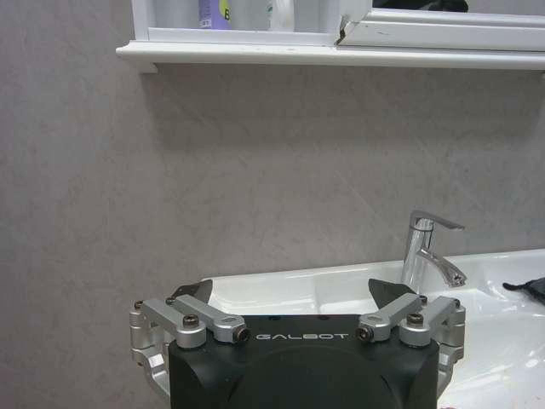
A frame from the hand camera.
Input: the depth at the surface at (x=238, y=195) in m?
Output: 0.609
Input: Measure the surface at (x=332, y=129) to the surface at (x=181, y=192), straight line. (Unit: m)
Output: 0.294
Input: Straight-line distance, the surface at (x=379, y=129) to the surface at (x=106, y=83) in m?
Output: 0.476
Input: is the surface at (x=106, y=83) more distant from the lens than the surface at (x=332, y=129)
Output: no
